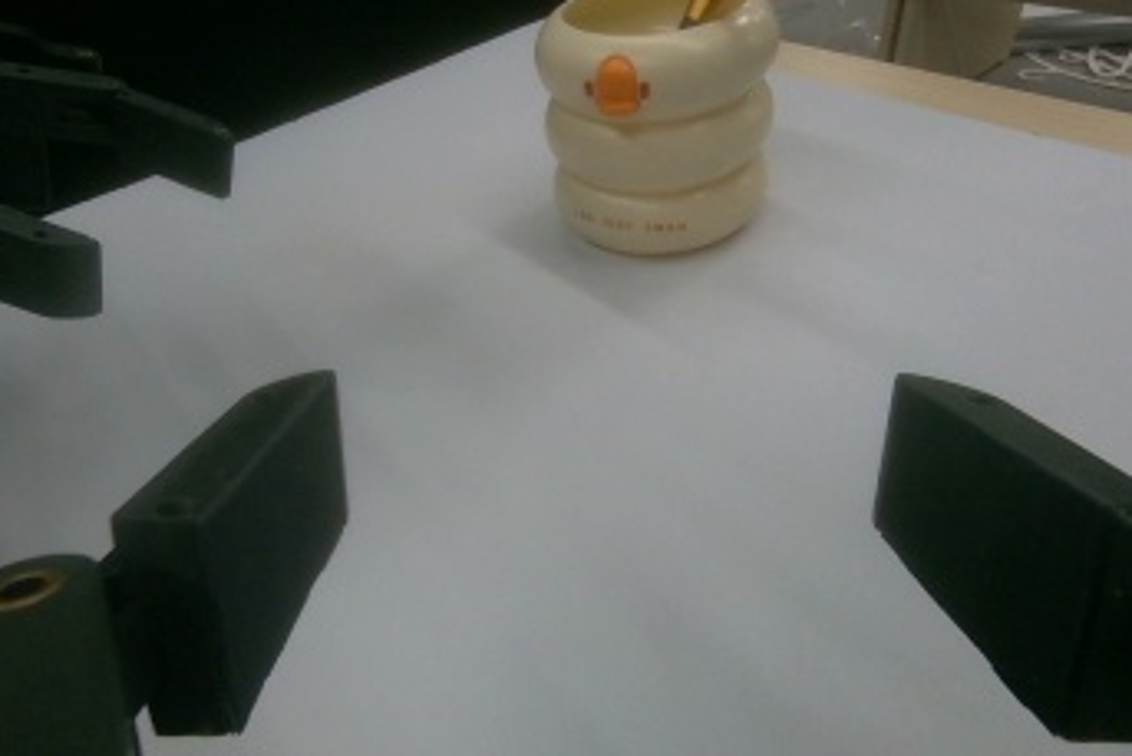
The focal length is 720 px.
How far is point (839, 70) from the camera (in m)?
0.512
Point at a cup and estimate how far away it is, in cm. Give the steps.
Position in the image: (658, 117)
Endpoints: (546, 113), (770, 113)
Apparent size = 770 − 546 = 224 px
True size ≈ 9.6 cm
Distance = focal length × true size ÷ apparent size = 720 × 9.6 ÷ 224 = 30.9 cm
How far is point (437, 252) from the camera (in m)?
0.359
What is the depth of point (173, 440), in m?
0.283
